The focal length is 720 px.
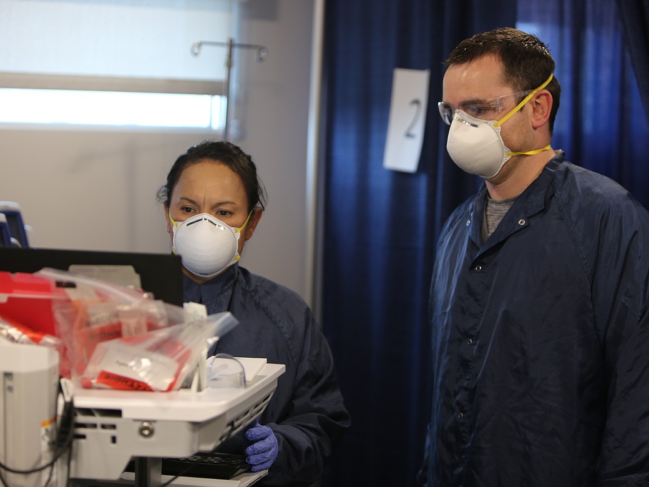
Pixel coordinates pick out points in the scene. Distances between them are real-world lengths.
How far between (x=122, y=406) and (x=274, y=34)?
2.50 meters

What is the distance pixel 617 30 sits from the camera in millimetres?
2413

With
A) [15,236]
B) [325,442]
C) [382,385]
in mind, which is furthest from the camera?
[382,385]

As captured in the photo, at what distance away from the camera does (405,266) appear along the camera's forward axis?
2815 mm

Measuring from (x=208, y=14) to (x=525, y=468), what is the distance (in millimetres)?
2258

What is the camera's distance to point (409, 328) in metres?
2.82

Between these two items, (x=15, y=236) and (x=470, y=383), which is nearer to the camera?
(x=470, y=383)

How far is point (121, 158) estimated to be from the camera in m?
3.05

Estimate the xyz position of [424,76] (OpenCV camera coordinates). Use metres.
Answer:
(0.37, -0.62, 2.71)

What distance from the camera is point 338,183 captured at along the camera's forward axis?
2.96m

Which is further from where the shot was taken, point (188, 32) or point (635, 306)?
point (188, 32)

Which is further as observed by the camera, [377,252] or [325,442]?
[377,252]

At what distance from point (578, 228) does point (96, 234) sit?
2.08m

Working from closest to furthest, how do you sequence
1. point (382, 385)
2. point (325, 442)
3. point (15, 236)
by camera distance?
point (325, 442), point (15, 236), point (382, 385)

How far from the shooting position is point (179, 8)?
3024mm

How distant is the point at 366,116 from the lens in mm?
2858

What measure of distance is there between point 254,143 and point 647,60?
1.63 meters

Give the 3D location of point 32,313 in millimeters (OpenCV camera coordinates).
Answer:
(-405, 97, 1001)

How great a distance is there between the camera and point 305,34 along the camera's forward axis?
317 cm

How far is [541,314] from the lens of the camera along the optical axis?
162 cm

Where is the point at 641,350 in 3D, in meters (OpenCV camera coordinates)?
(0.65, 0.22, 1.49)

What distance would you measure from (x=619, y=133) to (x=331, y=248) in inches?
46.4

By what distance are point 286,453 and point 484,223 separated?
801 millimetres
